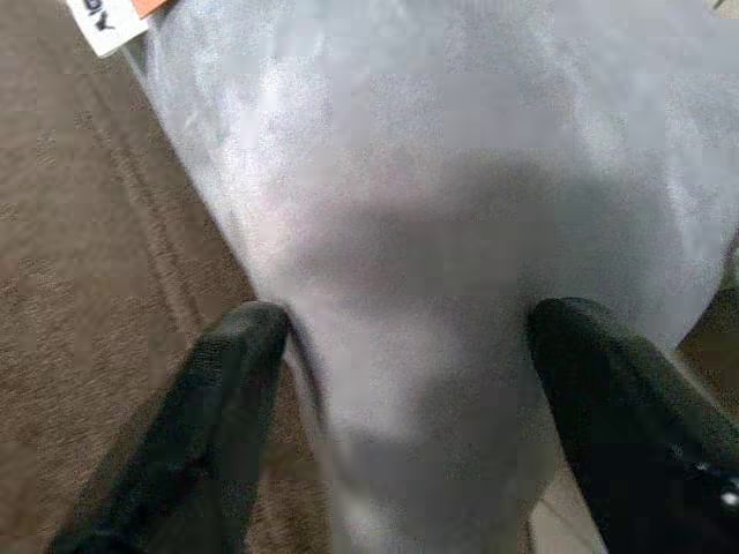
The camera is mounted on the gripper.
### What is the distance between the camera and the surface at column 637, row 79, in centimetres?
11.8 cm

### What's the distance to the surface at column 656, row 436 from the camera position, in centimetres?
6.3 cm

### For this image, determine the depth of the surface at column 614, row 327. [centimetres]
8.1 cm

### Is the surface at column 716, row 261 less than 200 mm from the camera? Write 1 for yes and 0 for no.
1

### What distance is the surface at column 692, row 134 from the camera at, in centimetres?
12.2 cm

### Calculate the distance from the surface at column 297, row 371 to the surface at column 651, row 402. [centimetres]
6.8 cm

